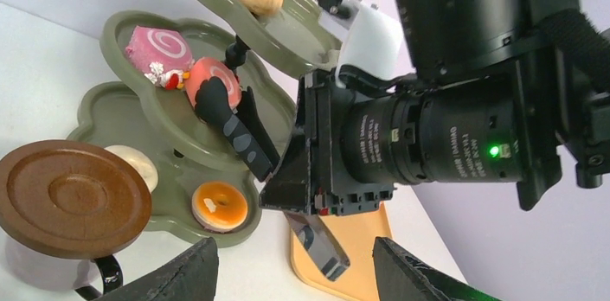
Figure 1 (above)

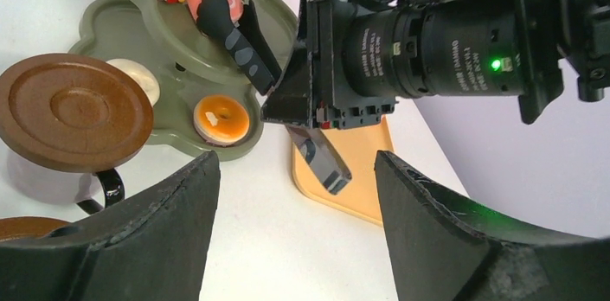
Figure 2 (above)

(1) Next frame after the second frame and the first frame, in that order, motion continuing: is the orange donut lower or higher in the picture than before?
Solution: lower
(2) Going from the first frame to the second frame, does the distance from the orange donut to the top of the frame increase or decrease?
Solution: decrease
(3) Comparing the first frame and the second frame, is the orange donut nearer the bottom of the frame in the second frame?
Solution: no
